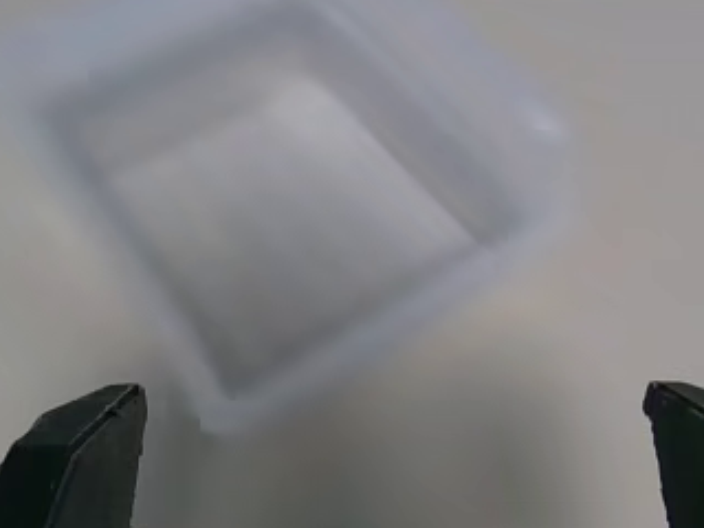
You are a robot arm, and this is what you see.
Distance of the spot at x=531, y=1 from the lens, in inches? 11.2in
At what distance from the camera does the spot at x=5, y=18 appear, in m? 0.280m
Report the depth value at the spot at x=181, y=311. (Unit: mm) 209mm
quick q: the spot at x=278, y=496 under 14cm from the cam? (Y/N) N
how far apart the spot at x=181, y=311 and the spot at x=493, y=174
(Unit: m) 0.090m
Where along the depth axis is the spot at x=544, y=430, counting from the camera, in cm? 18.9cm
